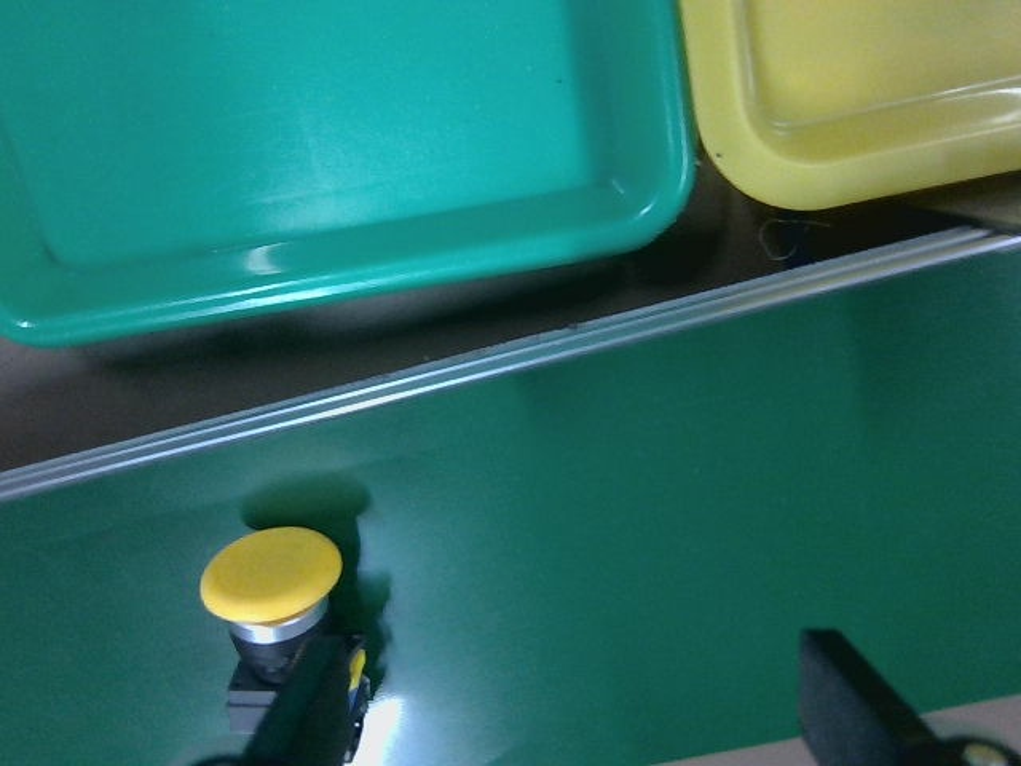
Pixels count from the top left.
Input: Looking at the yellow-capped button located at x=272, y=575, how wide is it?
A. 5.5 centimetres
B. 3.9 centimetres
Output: B
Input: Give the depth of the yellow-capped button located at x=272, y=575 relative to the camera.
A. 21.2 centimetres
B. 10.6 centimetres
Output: A
